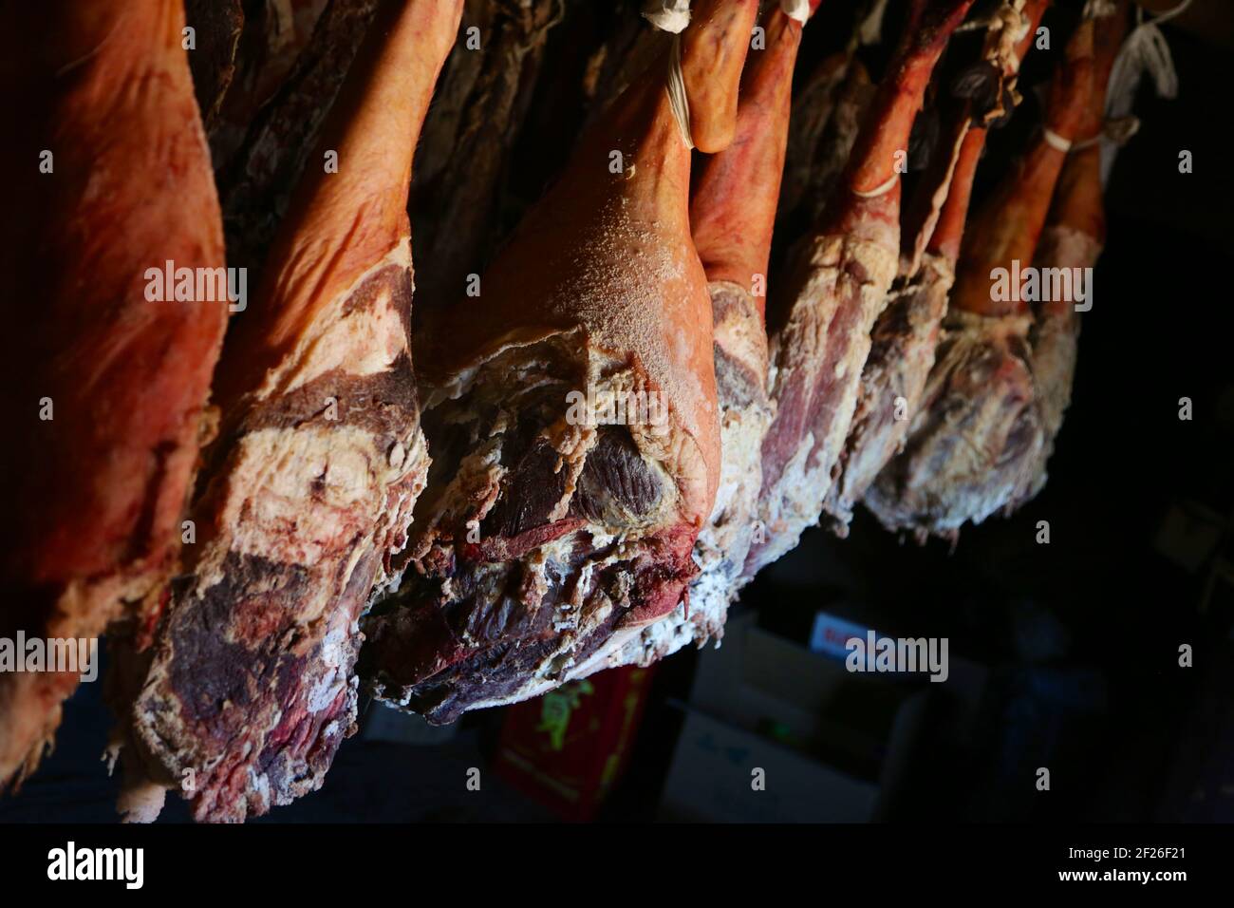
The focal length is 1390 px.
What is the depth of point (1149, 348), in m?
2.138
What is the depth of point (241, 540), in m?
1.117
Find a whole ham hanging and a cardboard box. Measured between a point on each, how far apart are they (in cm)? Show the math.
Whole ham hanging: at (987, 346), depth ≈ 164.5 cm
Cardboard box: at (574, 740), depth ≈ 258.9 cm
Difference in the image plane ≈ 83.7 cm
Depth difference = 258.9 - 164.5 = 94.4 cm
Total distance = sqrt(difference in the image plane^2 + depth difference^2) = sqrt(83.7^2 + 94.4^2) = 126.2 cm
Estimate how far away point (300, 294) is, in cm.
114.5
